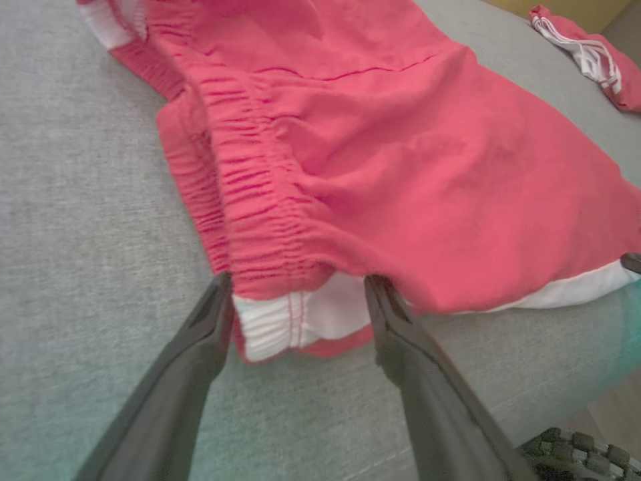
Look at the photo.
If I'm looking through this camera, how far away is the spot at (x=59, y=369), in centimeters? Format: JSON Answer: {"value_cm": 8.6}
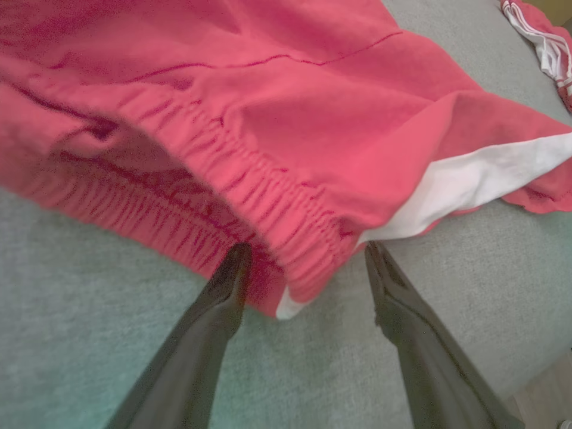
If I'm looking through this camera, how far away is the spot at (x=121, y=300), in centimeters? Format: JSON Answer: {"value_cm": 9.1}
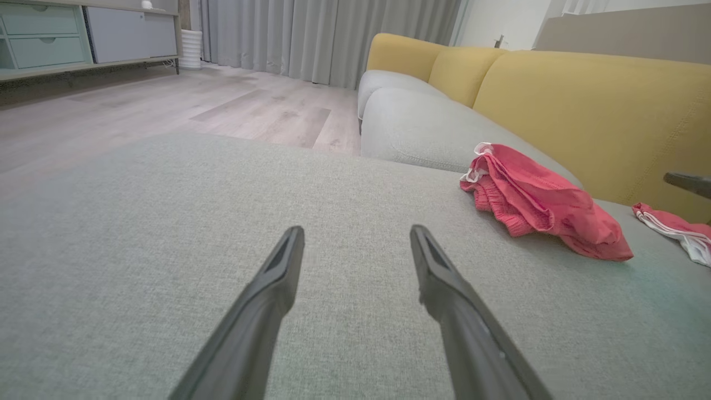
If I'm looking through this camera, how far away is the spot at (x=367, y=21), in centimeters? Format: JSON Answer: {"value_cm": 318.4}
